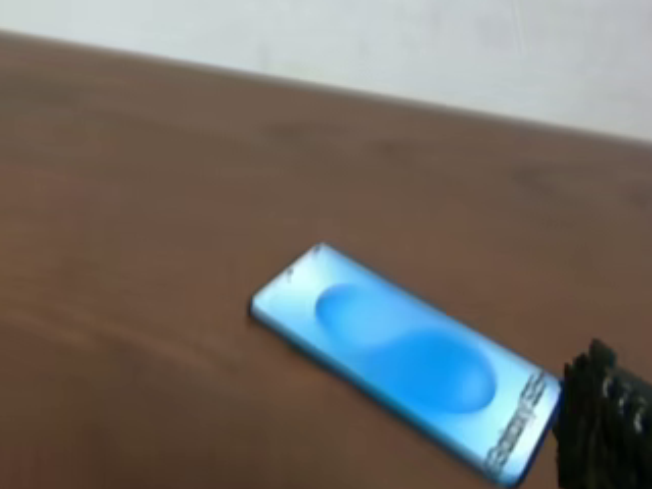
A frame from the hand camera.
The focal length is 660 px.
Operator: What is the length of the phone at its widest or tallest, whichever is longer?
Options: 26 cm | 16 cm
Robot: 16 cm
